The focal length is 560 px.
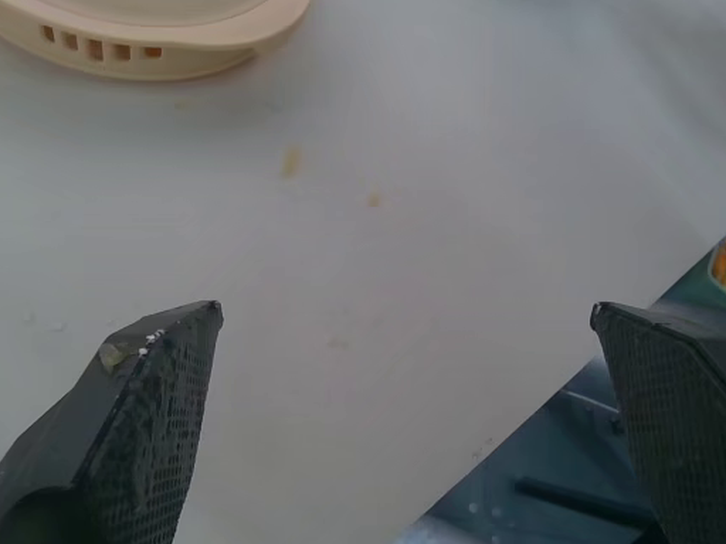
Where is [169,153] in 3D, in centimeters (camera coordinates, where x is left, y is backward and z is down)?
(5.9, -16.9, -3.6)

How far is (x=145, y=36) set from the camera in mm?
161

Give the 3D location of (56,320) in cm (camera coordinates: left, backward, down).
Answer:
(7.7, -13.9, 1.2)

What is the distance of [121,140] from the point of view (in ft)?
0.54

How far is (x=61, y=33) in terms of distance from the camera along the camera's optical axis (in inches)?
6.18

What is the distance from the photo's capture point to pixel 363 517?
5.74 inches

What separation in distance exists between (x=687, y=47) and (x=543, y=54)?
107mm

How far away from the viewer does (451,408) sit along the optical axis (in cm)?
16.9

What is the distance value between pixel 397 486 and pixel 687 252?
0.16 metres

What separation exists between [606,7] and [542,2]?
0.144 ft

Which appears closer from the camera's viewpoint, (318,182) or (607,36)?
(318,182)

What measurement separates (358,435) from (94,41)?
0.14 meters

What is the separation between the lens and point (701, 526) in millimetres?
70

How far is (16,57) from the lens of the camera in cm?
16.5

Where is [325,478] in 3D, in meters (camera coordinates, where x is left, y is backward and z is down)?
(0.010, -0.146, 0.054)

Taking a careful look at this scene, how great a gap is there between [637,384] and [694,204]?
0.646ft

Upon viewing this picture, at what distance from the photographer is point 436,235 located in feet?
0.63

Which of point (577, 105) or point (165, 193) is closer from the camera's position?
point (165, 193)

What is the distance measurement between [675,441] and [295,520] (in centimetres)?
9.4

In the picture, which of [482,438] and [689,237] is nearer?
[482,438]

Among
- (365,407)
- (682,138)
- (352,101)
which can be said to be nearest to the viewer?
(365,407)

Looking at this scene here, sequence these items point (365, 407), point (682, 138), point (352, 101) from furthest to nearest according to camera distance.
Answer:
1. point (682, 138)
2. point (352, 101)
3. point (365, 407)

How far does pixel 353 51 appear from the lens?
21.3cm
